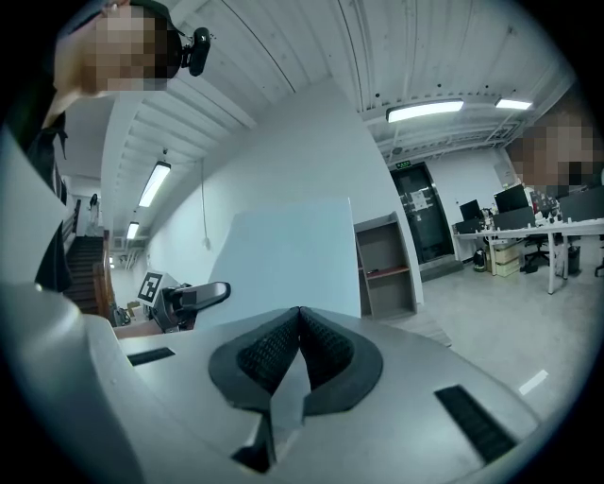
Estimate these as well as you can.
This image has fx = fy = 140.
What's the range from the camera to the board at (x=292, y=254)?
I'd estimate 0.2m.
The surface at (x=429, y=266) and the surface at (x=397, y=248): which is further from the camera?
The farther one is the surface at (x=429, y=266).
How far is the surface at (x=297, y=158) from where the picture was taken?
Looks like 1.1m.
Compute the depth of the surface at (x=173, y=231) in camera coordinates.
Approximately 2.0m.
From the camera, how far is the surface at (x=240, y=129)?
It's about 1.4m away.
